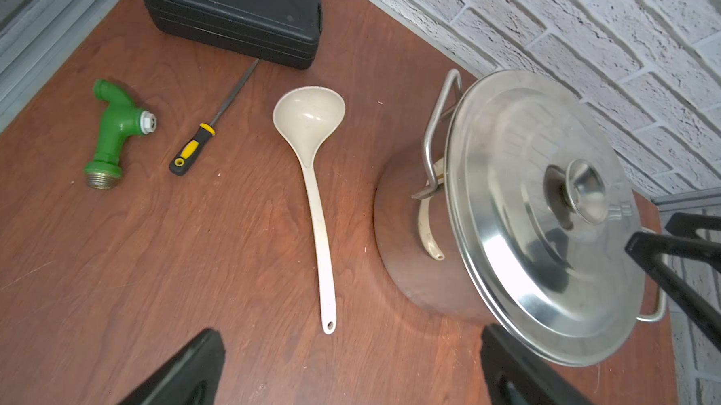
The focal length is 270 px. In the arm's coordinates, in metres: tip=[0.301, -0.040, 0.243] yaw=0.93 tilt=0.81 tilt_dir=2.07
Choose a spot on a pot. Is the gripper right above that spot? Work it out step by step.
Pot: pixel (504, 225)
Going straight down, the gripper lands at: (270, 281)
Gap right in the picture: about 0.154 m
Gap up in the picture: about 0.046 m
Picture right, in the arm's axes = (cos(yaw), sin(yaw)) = (cos(0.93), sin(0.93)) = (0.598, 0.802)
Picture up, in the arm's axes = (-sin(yaw), cos(yaw)) = (-0.802, 0.598)
Move = gap right * picture right + gap up * picture up = 0.154 * (0.598, 0.802) + 0.046 * (-0.802, 0.598) = (0.055, 0.151) m
New position = tip + move = (0.301, -0.040) + (0.055, 0.151) = (0.356, 0.111) m
Distance to move = sqrt(0.055^2 + 0.151^2) = 0.161 m
Lined up (within 0.02 m)? 0.161 >= 0.02, so no
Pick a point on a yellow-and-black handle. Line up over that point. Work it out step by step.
Yellow-and-black handle: pixel (186, 157)
Going straight down, the gripper lands at: (270, 281)
Gap right in the picture: about -0.097 m
Gap up in the picture: about 0.123 m
Picture right, in the arm's axes = (cos(yaw), sin(yaw)) = (cos(0.93), sin(0.93)) = (0.598, 0.802)
Picture up, in the arm's axes = (-sin(yaw), cos(yaw)) = (-0.802, 0.598)
Move = gap right * picture right + gap up * picture up = -0.097 * (0.598, 0.802) + 0.123 * (-0.802, 0.598) = (-0.157, -0.004) m
New position = tip + move = (0.301, -0.040) + (-0.157, -0.004) = (0.144, -0.044) m
Distance to move = sqrt((-0.157)^2 + (-0.004)^2) = 0.157 m
Lined up before the move (within 0.02 m)? 0.157 >= 0.02, so no
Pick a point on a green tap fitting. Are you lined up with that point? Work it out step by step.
Green tap fitting: pixel (126, 120)
Going straight down, the gripper lands at: (270, 281)
Gap right in the picture: about -0.152 m
Gap up in the picture: about 0.151 m
Picture right, in the arm's axes = (cos(yaw), sin(yaw)) = (cos(0.93), sin(0.93)) = (0.598, 0.802)
Picture up, in the arm's axes = (-sin(yaw), cos(yaw)) = (-0.802, 0.598)
Move = gap right * picture right + gap up * picture up = -0.152 * (0.598, 0.802) + 0.151 * (-0.802, 0.598) = (-0.212, -0.032) m
New position = tip + move = (0.301, -0.040) + (-0.212, -0.032) = (0.089, -0.072) m
Distance to move = sqrt((-0.212)^2 + (-0.032)^2) = 0.214 m
Lined up (within 0.02 m)? 0.214 >= 0.02, so no
